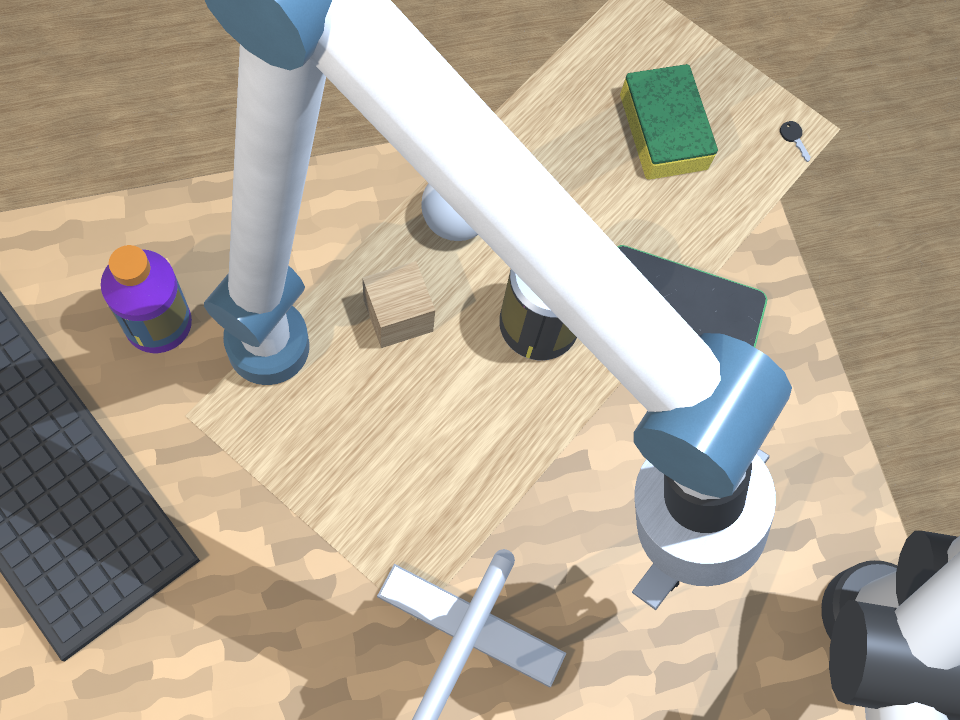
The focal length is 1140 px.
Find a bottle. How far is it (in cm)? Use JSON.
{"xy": [146, 299], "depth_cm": 92.9}
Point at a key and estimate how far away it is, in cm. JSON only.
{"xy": [794, 136], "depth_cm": 114.0}
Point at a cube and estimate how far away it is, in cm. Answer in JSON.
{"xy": [398, 304], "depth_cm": 99.4}
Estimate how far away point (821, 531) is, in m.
1.004
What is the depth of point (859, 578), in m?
0.956
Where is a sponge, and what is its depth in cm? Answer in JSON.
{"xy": [668, 121], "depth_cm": 109.6}
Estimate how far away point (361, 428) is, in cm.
100.5
